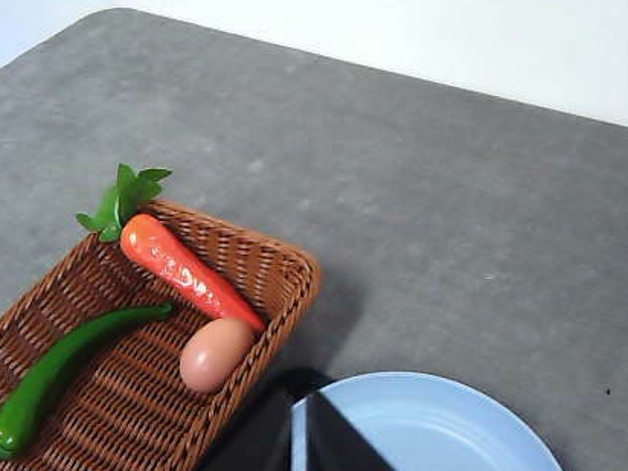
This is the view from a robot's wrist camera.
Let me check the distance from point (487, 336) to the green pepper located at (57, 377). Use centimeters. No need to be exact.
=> 31 centimeters
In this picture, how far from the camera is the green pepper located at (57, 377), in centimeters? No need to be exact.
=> 48 centimeters
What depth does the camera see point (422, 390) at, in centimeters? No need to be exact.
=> 45 centimeters
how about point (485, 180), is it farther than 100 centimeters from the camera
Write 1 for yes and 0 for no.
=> 0
